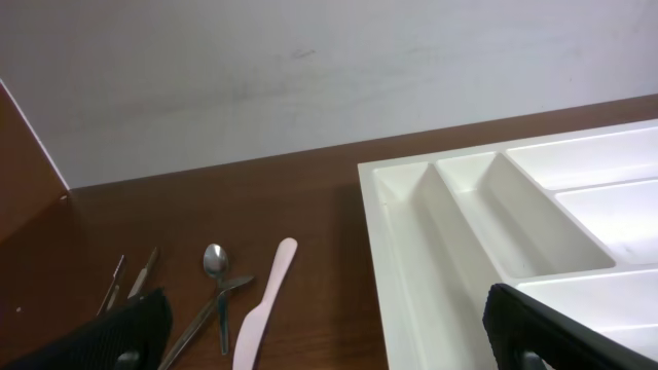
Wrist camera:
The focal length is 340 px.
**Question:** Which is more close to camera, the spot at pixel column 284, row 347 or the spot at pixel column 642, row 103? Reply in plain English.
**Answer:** That's the spot at pixel column 284, row 347.

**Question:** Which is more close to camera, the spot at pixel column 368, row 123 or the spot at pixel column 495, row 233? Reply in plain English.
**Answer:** That's the spot at pixel column 495, row 233.

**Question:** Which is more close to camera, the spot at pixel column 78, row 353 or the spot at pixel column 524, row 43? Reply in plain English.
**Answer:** That's the spot at pixel column 78, row 353.

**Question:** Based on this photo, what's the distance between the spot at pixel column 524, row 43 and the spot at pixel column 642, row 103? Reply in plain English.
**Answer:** It comes to 23 centimeters.

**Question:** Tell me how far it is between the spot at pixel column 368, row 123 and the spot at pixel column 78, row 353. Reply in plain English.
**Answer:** Estimated: 57 centimeters.

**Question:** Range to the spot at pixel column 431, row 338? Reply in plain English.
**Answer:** The depth is 27 centimeters.

